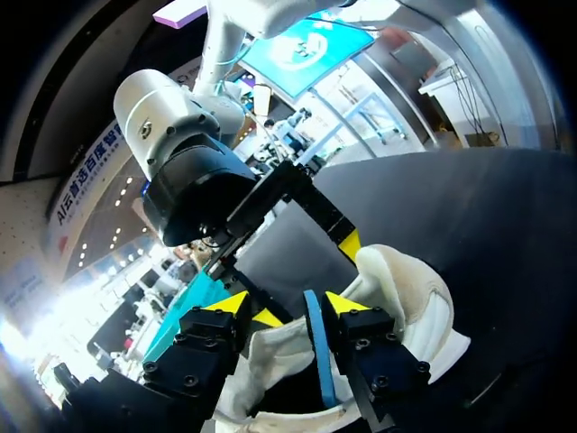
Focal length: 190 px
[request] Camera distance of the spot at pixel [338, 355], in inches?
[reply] About 2.9 in.
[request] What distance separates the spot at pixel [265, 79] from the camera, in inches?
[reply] The depth is 45.9 in.
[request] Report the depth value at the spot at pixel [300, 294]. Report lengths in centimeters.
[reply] It's 33.3 cm away.
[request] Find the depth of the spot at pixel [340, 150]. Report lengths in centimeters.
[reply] Maybe 416.5 cm.
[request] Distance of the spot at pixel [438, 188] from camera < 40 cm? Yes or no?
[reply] Yes.
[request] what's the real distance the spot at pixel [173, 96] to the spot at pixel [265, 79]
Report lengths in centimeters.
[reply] About 139.7 cm apart.
